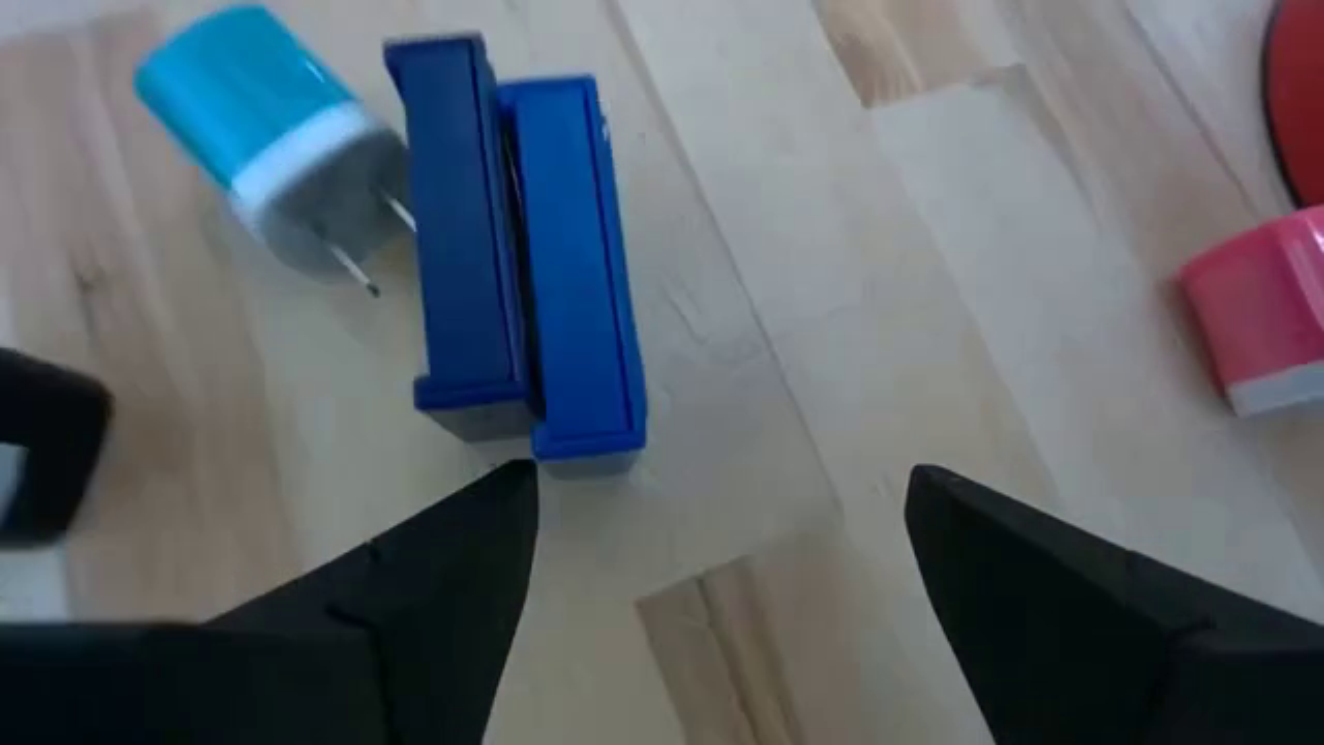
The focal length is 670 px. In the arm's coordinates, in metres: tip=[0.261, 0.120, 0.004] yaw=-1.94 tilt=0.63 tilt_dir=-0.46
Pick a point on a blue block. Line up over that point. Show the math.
Blue block: at (586, 340)
Where the gripper would land: (713, 502)
Offset right in the picture ~ -0.024 m
Offset up in the picture ~ 0.022 m
Picture right, in the arm's axes = (cos(yaw), sin(yaw)) = (cos(-1.94), sin(-1.94)) = (-0.361, -0.933)
Picture up, in the arm's axes = (-sin(yaw), cos(yaw)) = (0.933, -0.361)
Move = offset right * picture right + offset up * picture up = -0.024 * (-0.361, -0.933) + 0.022 * (0.933, -0.361) = (0.029, 0.014) m
Goal = tip + move = (0.261, 0.120) + (0.029, 0.014) = (0.290, 0.134) m
Length of the move = sqrt(0.029**2 + 0.014**2) = 0.032 m
Lined up before the move (within 0.02 m)? 0.032 >= 0.02, so no
